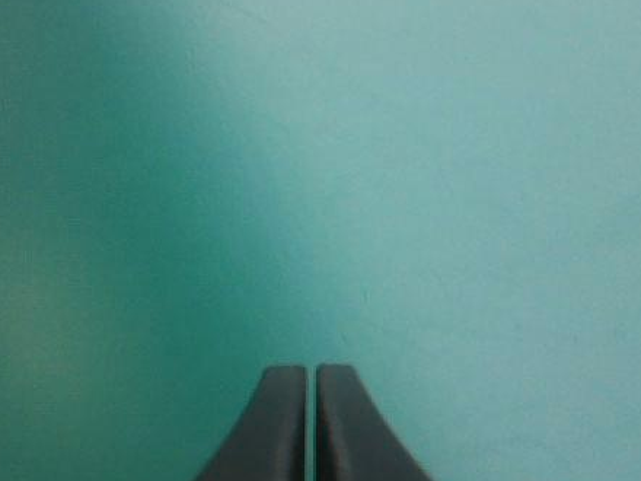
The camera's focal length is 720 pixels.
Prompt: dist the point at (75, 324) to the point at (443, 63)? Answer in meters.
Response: 0.202 m

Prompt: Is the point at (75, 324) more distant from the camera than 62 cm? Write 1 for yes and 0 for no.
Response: 0

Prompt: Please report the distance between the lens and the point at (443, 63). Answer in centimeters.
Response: 33.3 cm

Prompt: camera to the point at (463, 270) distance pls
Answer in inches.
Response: 11.4 in

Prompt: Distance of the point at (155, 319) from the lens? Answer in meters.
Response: 0.304 m

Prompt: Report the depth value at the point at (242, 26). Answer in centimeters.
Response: 36.6 cm

